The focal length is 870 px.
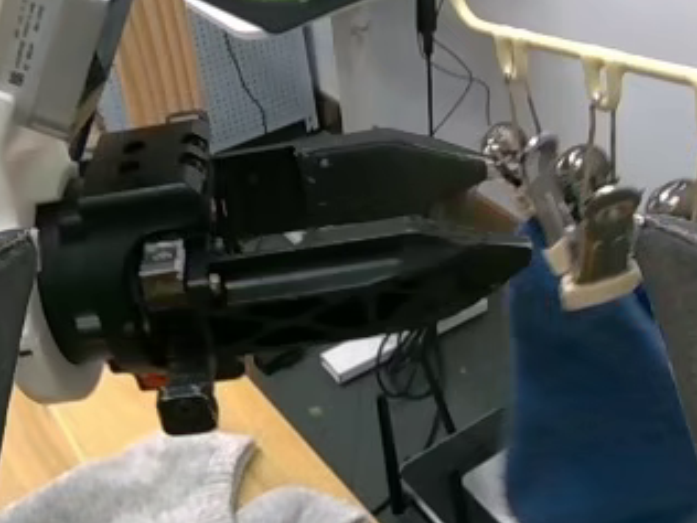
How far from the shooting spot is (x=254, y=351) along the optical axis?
7.85 inches

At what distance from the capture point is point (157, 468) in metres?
0.427

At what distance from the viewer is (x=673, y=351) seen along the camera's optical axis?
4.12 inches

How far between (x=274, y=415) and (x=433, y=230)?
0.986ft

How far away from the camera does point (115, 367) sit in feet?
0.677

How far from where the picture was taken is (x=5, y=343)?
0.093 meters

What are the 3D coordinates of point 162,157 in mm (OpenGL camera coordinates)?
(-45, 25, -205)

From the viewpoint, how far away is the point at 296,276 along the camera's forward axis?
0.189m

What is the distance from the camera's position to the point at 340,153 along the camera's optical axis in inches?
8.56

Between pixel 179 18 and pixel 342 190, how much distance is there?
0.242 m

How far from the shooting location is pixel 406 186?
8.61 inches

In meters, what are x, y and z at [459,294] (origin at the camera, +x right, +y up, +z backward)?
(0.024, -0.007, -0.192)

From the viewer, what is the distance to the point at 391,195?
0.220m

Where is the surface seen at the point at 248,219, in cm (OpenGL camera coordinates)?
(-2.7, 1.1, -22.6)
